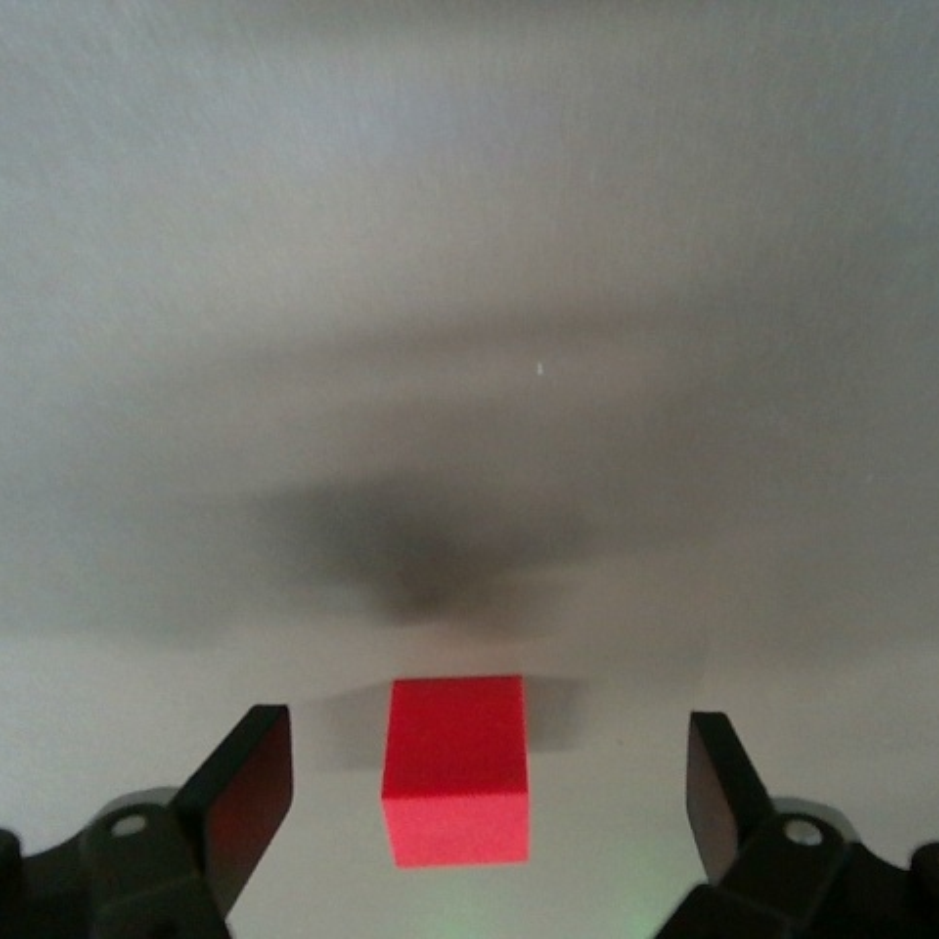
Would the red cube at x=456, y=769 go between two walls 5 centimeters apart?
yes

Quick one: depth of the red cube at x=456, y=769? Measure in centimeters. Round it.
Roughly 18 centimeters.

